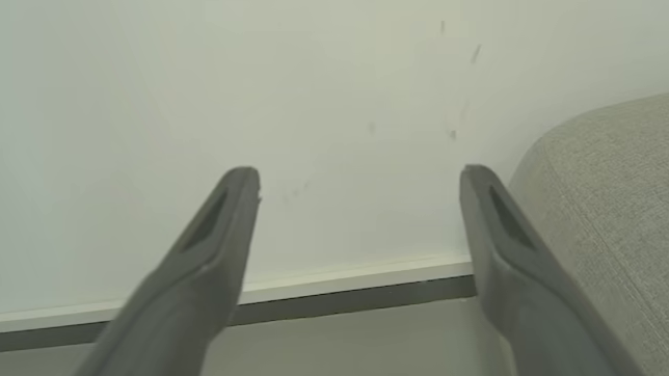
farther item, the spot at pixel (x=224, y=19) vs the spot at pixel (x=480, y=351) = the spot at pixel (x=480, y=351)
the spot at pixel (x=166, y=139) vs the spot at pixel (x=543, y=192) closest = the spot at pixel (x=543, y=192)
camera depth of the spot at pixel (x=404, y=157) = 57.5 centimetres
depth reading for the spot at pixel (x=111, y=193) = 62.3 centimetres
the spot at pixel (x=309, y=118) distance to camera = 55.8 centimetres
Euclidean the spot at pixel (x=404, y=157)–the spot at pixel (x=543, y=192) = 22.4 centimetres
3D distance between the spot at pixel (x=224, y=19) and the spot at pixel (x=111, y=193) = 26.2 centimetres
